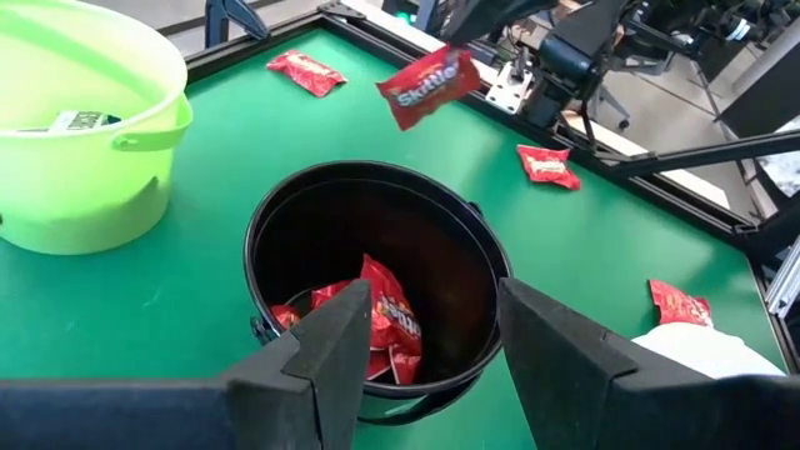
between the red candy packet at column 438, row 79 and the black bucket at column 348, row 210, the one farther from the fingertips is the red candy packet.
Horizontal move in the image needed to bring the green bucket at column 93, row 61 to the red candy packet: right.
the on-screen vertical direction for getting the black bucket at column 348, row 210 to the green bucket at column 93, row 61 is up
